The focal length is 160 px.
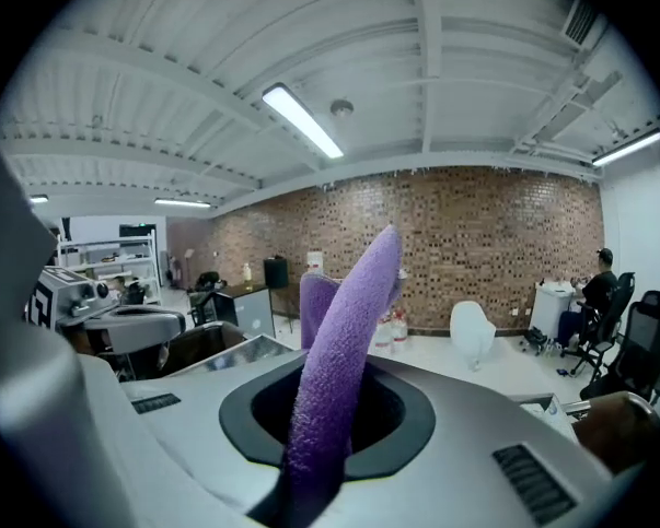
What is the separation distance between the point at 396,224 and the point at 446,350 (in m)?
2.229

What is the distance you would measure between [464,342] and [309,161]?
405.9 centimetres

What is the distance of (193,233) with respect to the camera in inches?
228.71

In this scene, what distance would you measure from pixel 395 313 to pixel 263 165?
3906 mm

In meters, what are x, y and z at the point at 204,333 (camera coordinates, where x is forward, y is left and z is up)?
(0.619, 0.582, -0.322)

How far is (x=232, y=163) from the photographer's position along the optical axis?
113.61 inches

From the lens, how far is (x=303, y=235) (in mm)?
3532

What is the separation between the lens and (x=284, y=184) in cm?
357.1

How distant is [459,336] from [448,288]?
796mm

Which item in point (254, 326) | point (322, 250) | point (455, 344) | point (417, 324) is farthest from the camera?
point (322, 250)

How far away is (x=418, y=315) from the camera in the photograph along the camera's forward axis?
2.676 meters

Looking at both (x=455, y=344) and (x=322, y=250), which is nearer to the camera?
(x=455, y=344)

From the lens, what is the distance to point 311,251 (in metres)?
3.208

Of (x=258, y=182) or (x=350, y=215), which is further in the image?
(x=258, y=182)

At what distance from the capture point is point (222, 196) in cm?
454.1

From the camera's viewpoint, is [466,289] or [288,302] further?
[288,302]

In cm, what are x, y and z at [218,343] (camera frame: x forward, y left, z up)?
(66.7, 54.5, -38.9)

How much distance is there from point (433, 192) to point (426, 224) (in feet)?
1.788

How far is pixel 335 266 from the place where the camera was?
326.7 centimetres

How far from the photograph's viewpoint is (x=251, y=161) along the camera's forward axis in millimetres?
2937

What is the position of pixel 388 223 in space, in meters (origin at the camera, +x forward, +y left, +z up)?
(2.745, -1.000, 0.701)

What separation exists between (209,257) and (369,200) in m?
6.043

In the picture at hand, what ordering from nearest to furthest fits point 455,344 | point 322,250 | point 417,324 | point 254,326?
point 254,326 → point 455,344 → point 417,324 → point 322,250
